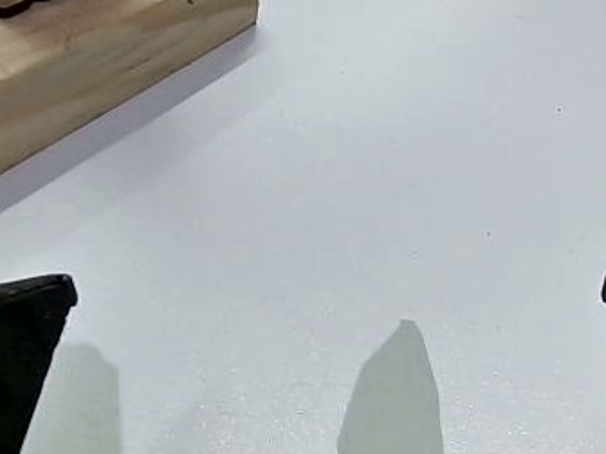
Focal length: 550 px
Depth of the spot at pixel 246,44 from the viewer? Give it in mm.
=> 176 millimetres
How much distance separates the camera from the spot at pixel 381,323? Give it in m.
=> 0.139 metres
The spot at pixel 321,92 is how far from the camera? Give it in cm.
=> 17.1 centimetres
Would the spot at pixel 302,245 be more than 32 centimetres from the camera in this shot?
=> No
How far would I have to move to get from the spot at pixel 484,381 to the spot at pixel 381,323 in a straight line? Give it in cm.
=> 3.0 centimetres
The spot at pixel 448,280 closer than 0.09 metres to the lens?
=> No
